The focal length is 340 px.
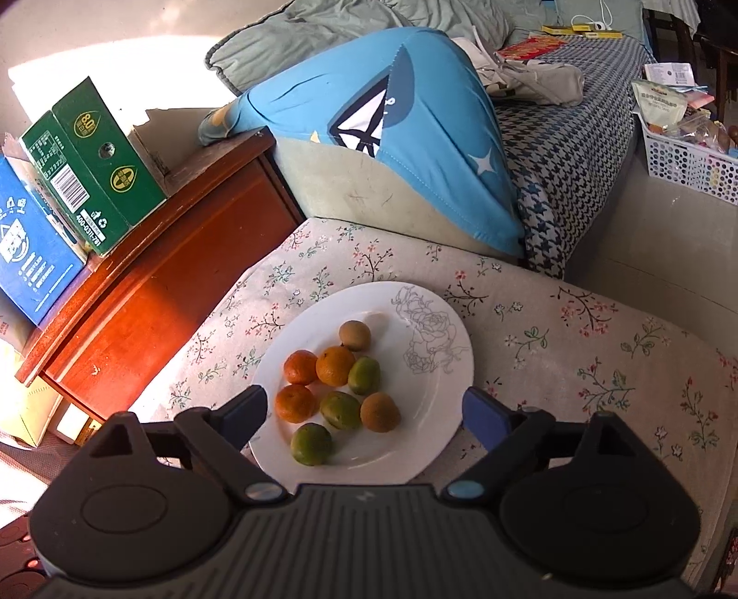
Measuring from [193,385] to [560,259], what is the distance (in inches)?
18.29

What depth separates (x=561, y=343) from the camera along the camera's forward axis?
0.225 m

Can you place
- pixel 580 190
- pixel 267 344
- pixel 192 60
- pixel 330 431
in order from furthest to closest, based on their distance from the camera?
pixel 192 60 → pixel 580 190 → pixel 267 344 → pixel 330 431

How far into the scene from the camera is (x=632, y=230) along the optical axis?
2.117 feet

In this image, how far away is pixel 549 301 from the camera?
0.249 metres

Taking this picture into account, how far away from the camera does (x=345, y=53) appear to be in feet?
0.793

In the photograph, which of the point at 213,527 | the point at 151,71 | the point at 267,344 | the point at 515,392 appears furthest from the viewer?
the point at 151,71

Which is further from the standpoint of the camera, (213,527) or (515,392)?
(515,392)

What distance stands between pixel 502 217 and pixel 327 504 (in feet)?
0.956

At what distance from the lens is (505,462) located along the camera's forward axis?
0.210ft

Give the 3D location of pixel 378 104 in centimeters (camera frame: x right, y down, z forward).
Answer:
(1.2, -17.4, 25.4)

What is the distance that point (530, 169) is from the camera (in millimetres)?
329

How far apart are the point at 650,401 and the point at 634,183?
0.946 m

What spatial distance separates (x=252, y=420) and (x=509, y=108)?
0.535 metres

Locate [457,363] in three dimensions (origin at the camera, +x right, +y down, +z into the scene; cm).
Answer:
(6.8, 3.9, 24.1)

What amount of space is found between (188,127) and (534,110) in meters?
0.725

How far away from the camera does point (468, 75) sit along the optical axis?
0.211m

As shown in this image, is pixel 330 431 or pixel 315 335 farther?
pixel 315 335

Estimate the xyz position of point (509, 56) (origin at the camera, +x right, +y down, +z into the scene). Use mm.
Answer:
(433, -752, 743)

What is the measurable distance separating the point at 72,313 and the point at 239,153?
0.983 feet

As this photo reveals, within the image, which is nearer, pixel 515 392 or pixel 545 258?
pixel 515 392

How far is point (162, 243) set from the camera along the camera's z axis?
15.08 inches

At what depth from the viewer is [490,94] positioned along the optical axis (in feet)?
1.326
